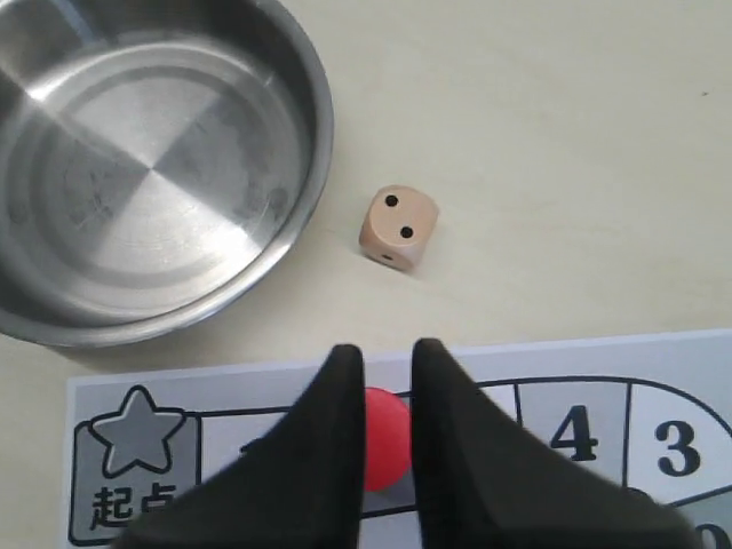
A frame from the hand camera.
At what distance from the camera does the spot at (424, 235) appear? 24.4 cm
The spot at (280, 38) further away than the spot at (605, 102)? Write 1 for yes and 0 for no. 0
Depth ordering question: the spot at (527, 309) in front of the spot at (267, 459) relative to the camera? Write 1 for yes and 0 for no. 0
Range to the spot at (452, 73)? 29.8 cm
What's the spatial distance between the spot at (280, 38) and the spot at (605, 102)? 16.8 cm
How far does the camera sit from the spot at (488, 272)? 26.8 cm
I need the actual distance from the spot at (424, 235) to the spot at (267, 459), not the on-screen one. 18.0 cm
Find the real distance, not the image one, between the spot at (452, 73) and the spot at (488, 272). 10.9 cm
